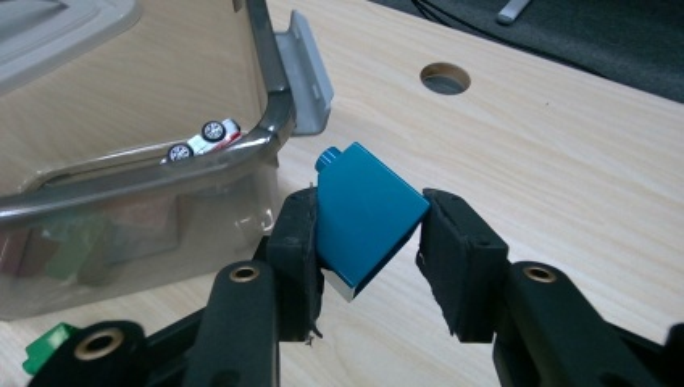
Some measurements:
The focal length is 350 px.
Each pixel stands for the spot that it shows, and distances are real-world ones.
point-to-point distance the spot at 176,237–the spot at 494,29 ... 1.63 metres
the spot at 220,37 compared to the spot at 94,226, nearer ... the spot at 94,226
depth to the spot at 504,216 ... 0.26 metres
